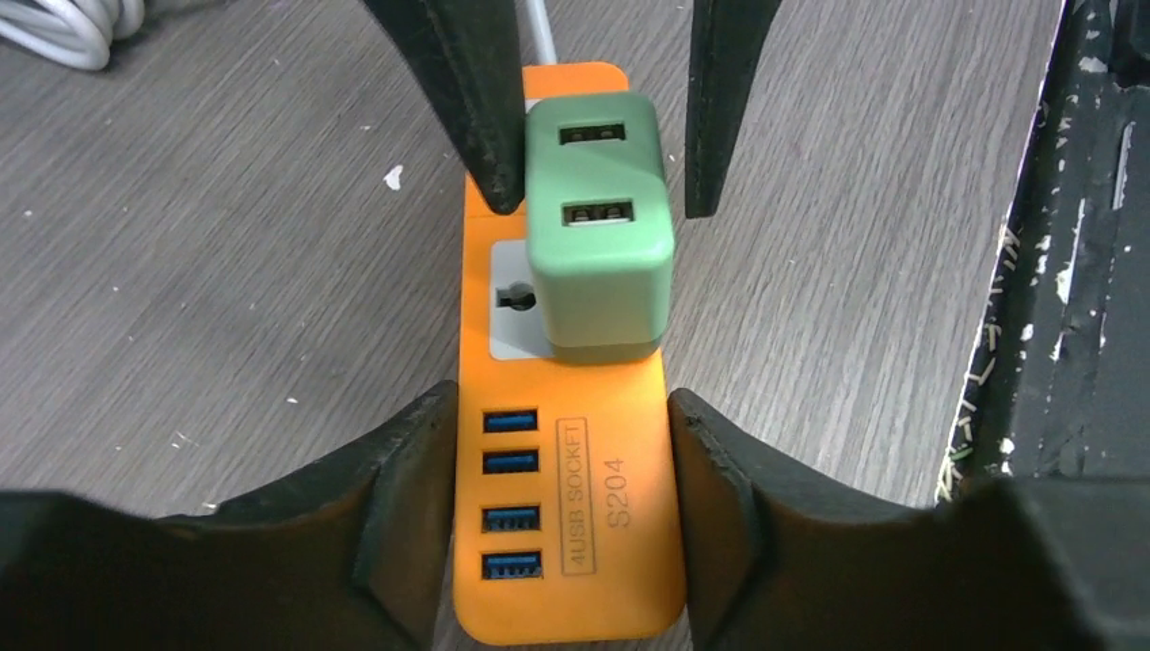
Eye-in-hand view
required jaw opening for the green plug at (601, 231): 1.0 inches
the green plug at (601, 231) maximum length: 2.1 inches
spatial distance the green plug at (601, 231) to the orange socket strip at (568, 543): 2.3 inches
